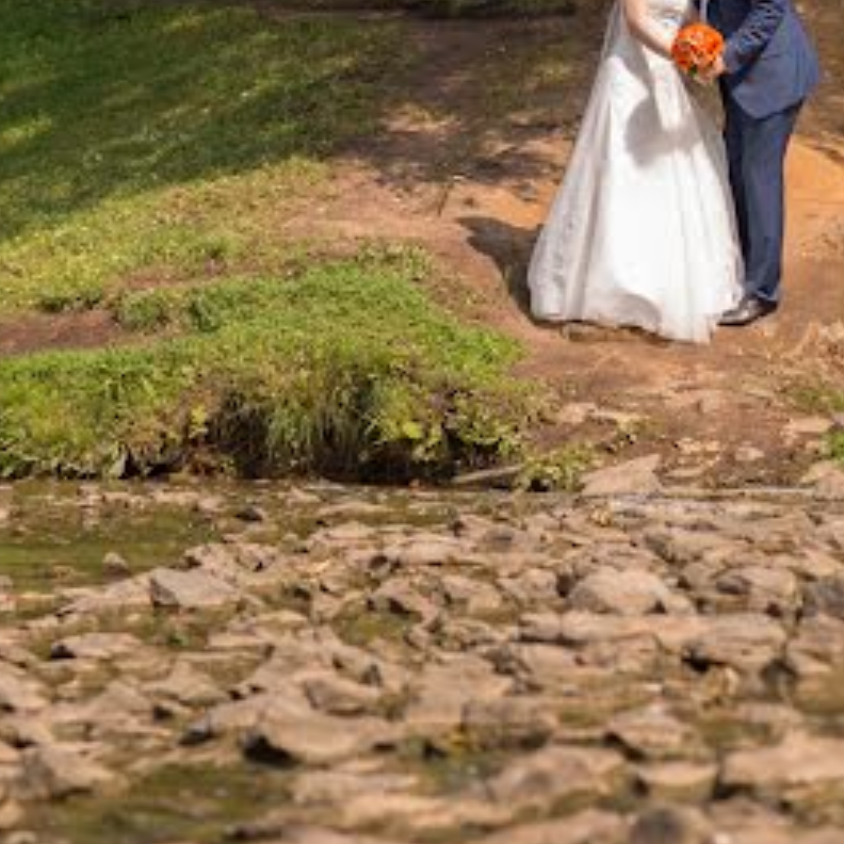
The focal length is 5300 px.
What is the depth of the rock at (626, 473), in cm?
2619.0
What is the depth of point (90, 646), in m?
18.849
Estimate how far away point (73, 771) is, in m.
15.178
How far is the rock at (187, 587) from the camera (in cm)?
2077.3
